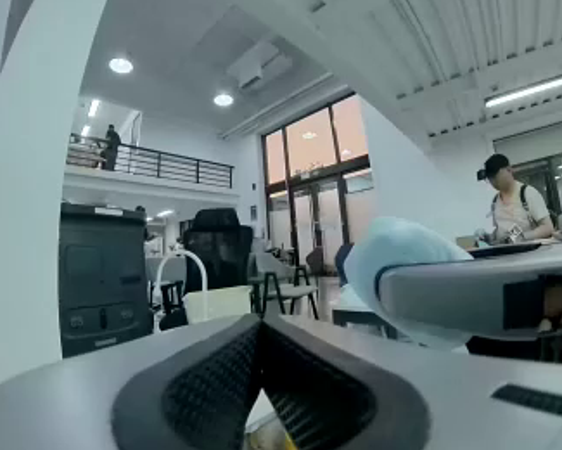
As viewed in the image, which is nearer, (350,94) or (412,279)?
(412,279)

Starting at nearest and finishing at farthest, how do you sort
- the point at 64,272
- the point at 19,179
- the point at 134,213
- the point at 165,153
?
the point at 19,179
the point at 64,272
the point at 134,213
the point at 165,153

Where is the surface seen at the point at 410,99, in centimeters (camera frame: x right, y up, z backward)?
(167.9, 153.9, -291.3)

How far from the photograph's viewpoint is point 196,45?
4.312m

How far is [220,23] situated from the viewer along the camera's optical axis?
389.4 centimetres

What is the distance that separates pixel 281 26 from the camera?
149.1cm

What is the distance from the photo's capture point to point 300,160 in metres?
6.541

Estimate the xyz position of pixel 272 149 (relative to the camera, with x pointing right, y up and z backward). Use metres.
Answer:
(-0.227, 2.106, -7.076)

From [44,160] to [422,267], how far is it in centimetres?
70.1

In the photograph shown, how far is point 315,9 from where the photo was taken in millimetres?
1577

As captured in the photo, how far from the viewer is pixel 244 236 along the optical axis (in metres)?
1.834

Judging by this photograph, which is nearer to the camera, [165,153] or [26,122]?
[26,122]

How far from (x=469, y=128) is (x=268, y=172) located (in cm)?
493.6

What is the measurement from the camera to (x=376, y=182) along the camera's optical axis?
500.4cm

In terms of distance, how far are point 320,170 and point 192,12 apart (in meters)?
4.351

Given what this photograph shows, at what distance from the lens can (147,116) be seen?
5.871 meters

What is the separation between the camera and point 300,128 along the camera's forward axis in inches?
257.60

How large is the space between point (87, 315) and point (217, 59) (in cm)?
561.0

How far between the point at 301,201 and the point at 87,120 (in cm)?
563.4

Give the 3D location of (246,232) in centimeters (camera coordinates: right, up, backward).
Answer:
(-24.5, -5.8, -184.5)

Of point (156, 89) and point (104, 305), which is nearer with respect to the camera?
point (104, 305)

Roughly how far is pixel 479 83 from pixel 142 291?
3676 millimetres

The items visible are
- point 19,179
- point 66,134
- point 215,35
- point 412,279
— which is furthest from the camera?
point 215,35
